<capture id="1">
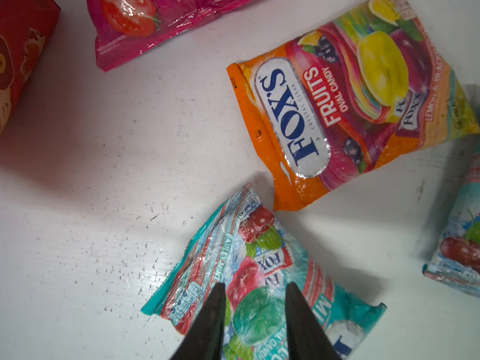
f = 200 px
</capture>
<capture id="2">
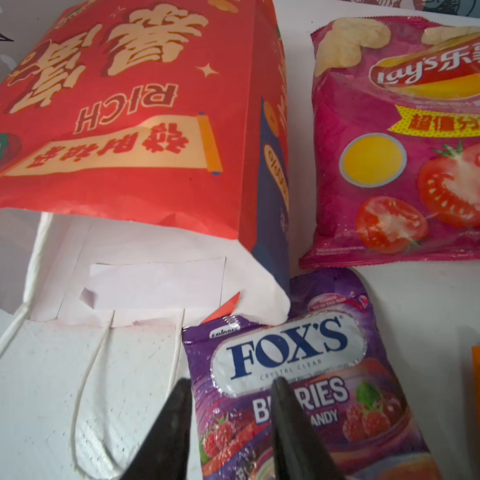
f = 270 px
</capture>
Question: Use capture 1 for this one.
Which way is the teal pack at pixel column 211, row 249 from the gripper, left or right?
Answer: Left

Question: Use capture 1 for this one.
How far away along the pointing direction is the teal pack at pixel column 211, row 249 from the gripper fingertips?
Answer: 61 millimetres

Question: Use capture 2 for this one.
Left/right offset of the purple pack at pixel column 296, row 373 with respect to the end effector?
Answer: Right by 39 millimetres

